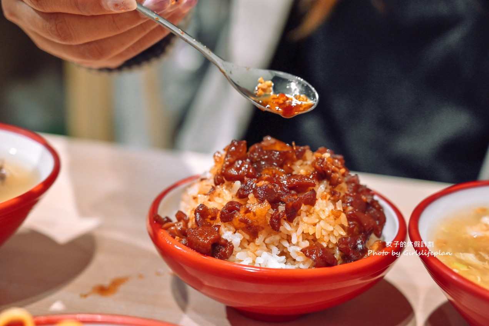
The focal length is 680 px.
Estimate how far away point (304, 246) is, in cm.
31.9
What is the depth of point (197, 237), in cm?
31.4
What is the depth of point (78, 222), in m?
0.427
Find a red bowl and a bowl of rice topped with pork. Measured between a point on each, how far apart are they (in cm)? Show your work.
Red bowl: pixel (272, 282), depth ≈ 29.8 cm
Bowl of rice topped with pork: pixel (276, 230), depth ≈ 31.7 cm
Gap in the image plane ≈ 2.1 cm
Depth gap = 31.7 - 29.8 = 1.9 cm
Straight-line distance = √(gap in the image plane² + depth gap²) = √(2.1² + 1.9²) = 2.8 cm
